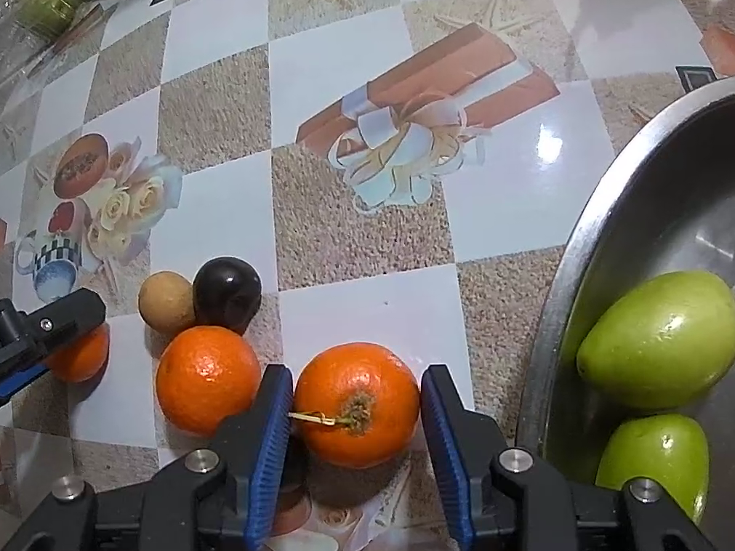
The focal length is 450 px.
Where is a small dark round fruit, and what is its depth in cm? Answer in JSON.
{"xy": [227, 286], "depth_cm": 15.4}
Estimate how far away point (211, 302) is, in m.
0.15
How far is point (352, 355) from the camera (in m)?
0.13
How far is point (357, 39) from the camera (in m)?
0.18
